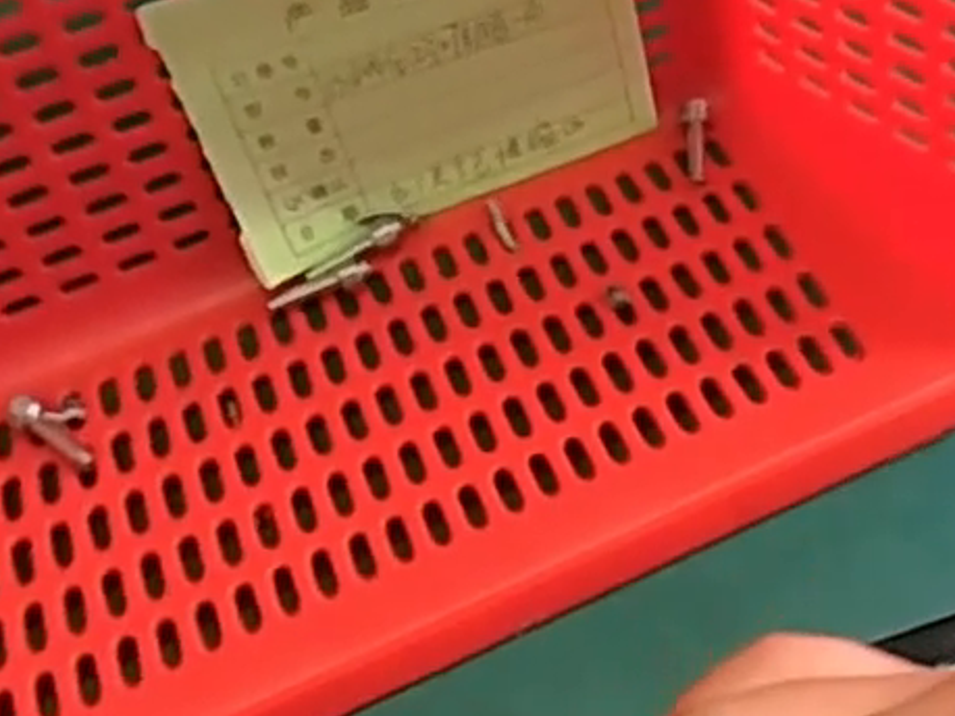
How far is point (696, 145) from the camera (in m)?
0.300
